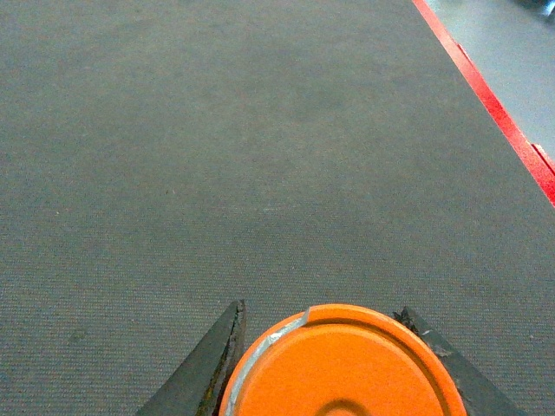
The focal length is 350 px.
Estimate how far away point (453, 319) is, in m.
0.245
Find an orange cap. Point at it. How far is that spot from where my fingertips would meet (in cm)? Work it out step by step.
Where the fingertips would meet: at (313, 293), depth ≈ 10.1 cm
Orange cap: at (334, 360), depth ≈ 6.6 cm
Forward = object depth − fingertip depth = 6.6 − 10.1 = -3.5 cm
Right of the fingertips ≈ 0.1 cm
Down from the fingertips ≈ 0.5 cm
Distance = √(forward² + right² + down²) = √((-3.5)² + 0.1² + 0.5²) = 3.5 cm
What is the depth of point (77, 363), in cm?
21.8
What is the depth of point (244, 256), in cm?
27.0
